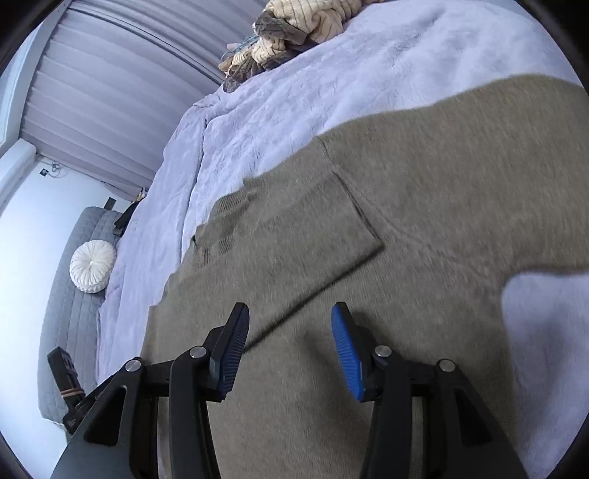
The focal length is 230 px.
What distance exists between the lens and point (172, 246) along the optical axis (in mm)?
409

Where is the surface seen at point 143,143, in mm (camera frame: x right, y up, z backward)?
(-1214, 897, -1453)

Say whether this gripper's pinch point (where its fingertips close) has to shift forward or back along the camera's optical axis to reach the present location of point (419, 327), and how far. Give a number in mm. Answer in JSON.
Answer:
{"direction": "back", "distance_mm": 33}

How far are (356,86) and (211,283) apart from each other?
0.273 m

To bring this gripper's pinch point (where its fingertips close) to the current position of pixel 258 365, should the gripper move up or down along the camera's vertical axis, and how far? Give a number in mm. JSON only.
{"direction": "down", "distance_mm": 53}

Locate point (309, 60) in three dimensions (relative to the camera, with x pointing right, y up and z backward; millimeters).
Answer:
(34, 314, -276)

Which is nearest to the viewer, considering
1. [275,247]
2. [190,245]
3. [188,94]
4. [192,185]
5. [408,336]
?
[408,336]

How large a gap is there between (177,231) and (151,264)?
0.455ft

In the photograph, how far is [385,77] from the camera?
163mm

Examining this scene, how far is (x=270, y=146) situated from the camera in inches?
10.22

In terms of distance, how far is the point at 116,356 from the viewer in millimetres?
499

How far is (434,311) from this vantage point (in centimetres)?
9.3

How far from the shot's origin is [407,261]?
114 millimetres

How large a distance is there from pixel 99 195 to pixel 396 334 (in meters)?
2.517

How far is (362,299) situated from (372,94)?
190mm

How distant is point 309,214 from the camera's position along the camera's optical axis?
182 mm

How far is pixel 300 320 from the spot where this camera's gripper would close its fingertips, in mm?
26

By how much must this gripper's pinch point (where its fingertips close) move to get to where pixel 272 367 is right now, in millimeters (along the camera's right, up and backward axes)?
(-12, -48, -21)

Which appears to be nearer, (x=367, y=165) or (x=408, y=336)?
(x=408, y=336)

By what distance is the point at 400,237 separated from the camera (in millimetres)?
122

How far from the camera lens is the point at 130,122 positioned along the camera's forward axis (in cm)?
126.2

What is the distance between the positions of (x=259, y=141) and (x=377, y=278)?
241 millimetres

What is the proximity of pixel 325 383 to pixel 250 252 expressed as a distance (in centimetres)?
14.1

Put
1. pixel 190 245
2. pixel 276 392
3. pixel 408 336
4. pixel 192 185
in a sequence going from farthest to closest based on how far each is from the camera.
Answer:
1. pixel 192 185
2. pixel 190 245
3. pixel 276 392
4. pixel 408 336

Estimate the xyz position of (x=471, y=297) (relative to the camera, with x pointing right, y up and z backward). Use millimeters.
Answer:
(86, -22, -79)

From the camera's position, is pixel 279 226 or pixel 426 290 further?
pixel 279 226

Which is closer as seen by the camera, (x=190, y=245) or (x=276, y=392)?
(x=276, y=392)
